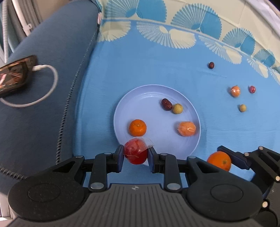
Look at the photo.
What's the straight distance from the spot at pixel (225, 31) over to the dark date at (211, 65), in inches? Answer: About 12.0 in.
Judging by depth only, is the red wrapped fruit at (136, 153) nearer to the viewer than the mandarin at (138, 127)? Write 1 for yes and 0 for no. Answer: 1
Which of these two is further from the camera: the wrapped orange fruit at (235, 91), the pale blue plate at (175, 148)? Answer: It's the wrapped orange fruit.
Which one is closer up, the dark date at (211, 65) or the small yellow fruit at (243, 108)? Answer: The small yellow fruit is in front.
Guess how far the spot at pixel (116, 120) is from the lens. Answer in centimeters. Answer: About 27.4 cm from the camera.
